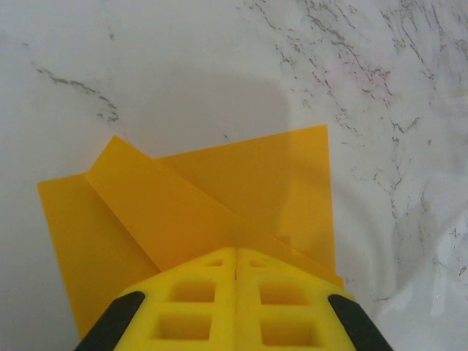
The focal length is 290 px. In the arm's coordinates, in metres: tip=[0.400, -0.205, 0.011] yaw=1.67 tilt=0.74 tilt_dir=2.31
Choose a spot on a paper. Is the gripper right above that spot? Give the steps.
Paper: at (219, 190)
Where the gripper would land: (235, 263)
Offset right in the picture ≈ -0.006 m
Offset up in the picture ≈ 0.026 m
Picture right, in the arm's axes = (cos(yaw), sin(yaw)) = (cos(1.67), sin(1.67)) = (-0.099, 0.995)
Picture up, in the arm's axes = (-sin(yaw), cos(yaw)) = (-0.995, -0.099)
Move = offset right × picture right + offset up × picture up = -0.006 × (-0.099, 0.995) + 0.026 × (-0.995, -0.099) = (-0.025, -0.009) m
Goal = tip + move = (0.400, -0.205) + (-0.025, -0.009) = (0.375, -0.214) m
Length of the move = √((-0.025)² + (-0.009)²) = 0.027 m
Lined up (within 0.02 m)? 0.027 ≥ 0.02, so no
